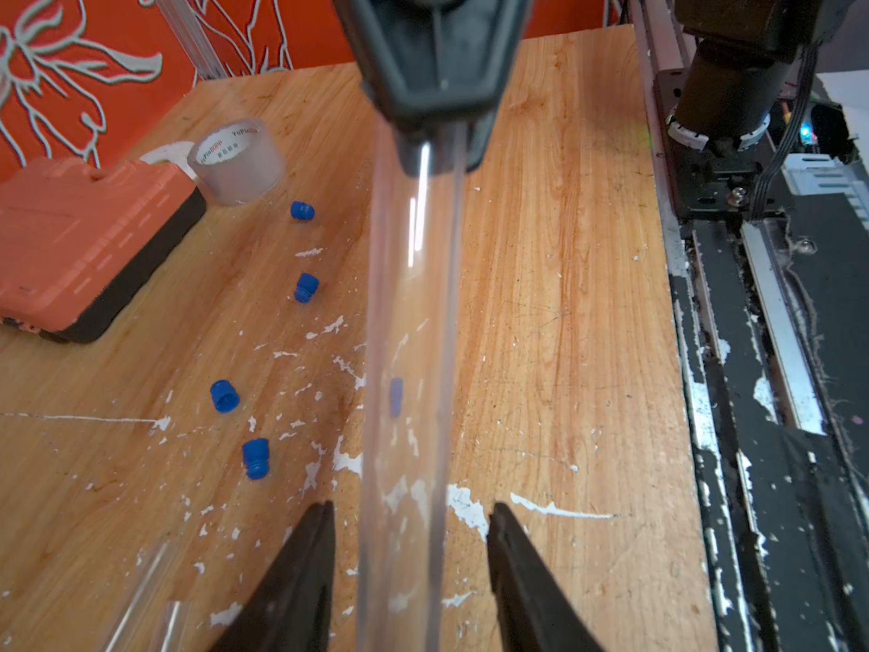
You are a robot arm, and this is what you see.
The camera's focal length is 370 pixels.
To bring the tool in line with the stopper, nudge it left.
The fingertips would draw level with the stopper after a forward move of 10.6 centimetres.
